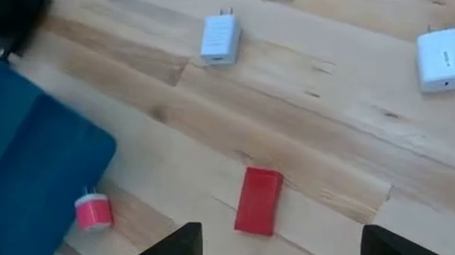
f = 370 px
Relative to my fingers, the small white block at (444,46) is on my right.
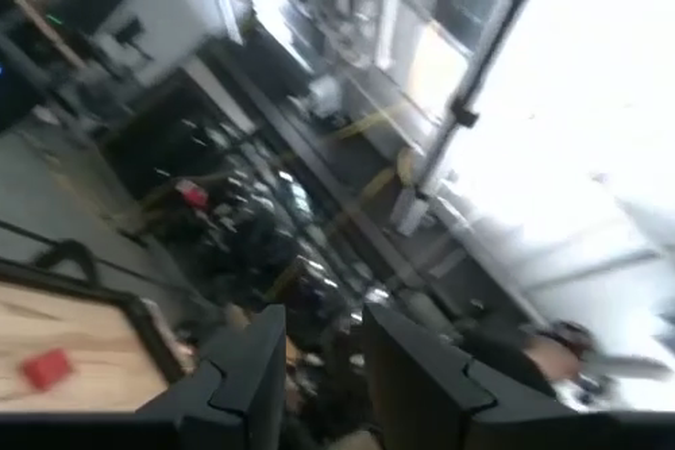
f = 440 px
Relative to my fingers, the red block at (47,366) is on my left.
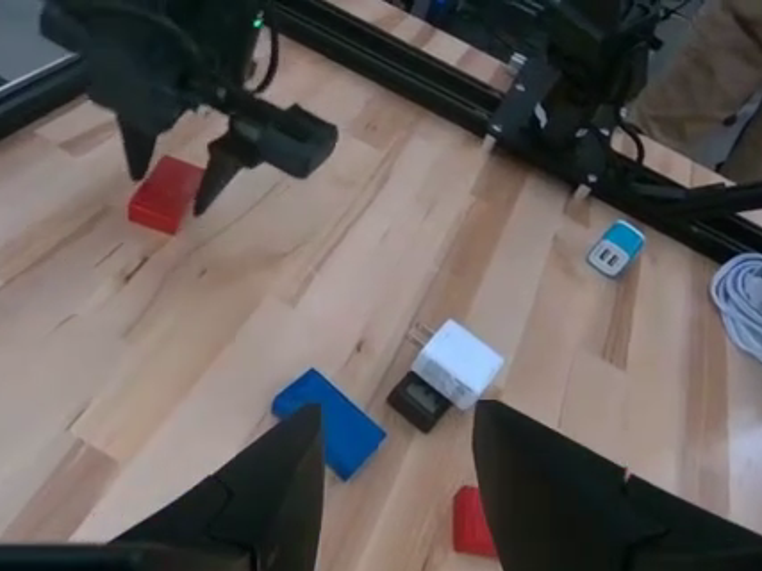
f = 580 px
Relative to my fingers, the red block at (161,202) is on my left.
